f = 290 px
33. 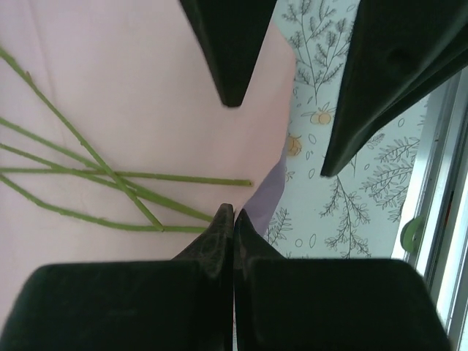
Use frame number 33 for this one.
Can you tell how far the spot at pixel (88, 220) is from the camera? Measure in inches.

around 11.3 in

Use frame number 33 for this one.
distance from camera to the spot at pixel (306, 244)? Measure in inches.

around 9.2 in

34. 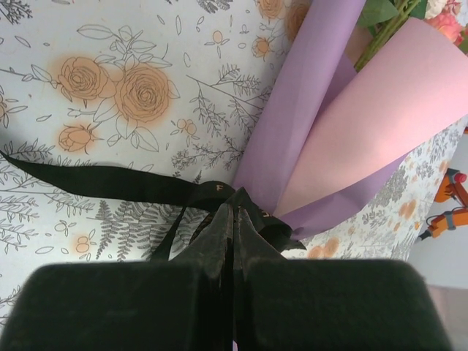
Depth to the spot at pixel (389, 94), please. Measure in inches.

around 8.8 in

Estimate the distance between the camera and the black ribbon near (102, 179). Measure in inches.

around 8.3 in

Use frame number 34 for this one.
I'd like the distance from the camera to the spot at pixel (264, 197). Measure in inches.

around 10.3 in

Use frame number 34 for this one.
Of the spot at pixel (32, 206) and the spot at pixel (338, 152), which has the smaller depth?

the spot at pixel (32, 206)

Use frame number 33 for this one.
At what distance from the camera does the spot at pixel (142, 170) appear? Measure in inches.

around 11.2 in

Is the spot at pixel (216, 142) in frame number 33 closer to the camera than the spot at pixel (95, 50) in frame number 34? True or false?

false

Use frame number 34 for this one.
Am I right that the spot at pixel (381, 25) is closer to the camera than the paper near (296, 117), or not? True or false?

false

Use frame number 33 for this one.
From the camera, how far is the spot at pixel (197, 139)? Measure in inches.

around 10.9 in

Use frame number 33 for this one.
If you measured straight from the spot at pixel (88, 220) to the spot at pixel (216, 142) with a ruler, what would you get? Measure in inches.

around 5.9 in

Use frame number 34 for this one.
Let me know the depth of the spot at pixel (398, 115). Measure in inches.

around 8.8 in

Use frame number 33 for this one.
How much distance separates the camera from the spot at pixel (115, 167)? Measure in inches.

around 11.5 in

